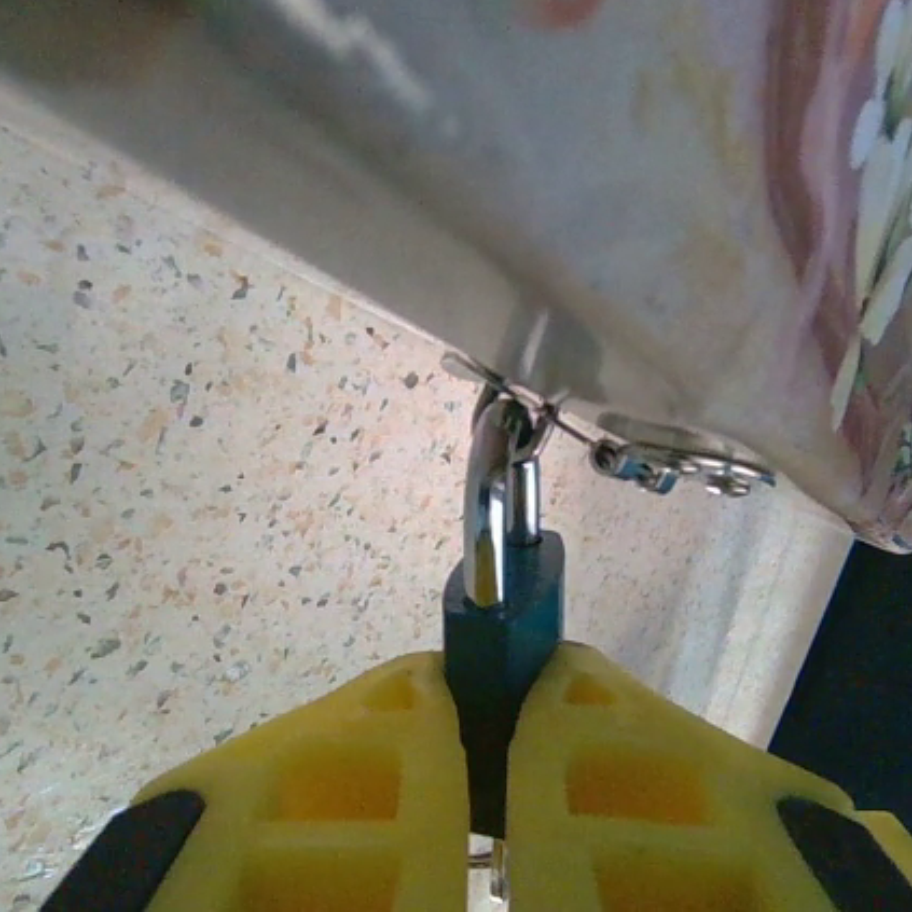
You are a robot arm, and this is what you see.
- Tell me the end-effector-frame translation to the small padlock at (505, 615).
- 0.002 meters to the right, then 0.018 meters up, then 0.006 meters back
